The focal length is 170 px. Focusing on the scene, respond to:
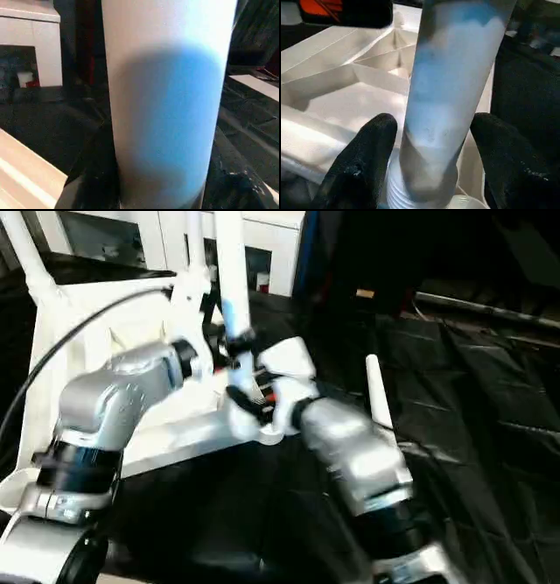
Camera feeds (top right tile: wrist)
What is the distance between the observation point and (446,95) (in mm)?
75

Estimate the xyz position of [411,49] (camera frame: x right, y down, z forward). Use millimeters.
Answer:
(-17, -116, 351)

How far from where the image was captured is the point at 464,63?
0.07 m

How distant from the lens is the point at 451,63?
68 mm

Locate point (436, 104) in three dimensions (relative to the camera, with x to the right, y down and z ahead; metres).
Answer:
(0.007, -0.001, 0.077)

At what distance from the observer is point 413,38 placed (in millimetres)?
392

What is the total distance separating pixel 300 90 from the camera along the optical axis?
0.831ft

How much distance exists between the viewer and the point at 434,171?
0.10m

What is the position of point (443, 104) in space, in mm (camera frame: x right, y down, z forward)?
(10, -1, 77)

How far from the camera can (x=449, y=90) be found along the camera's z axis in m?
0.07

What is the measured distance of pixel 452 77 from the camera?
2.78 inches

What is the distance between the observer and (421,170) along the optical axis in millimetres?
95
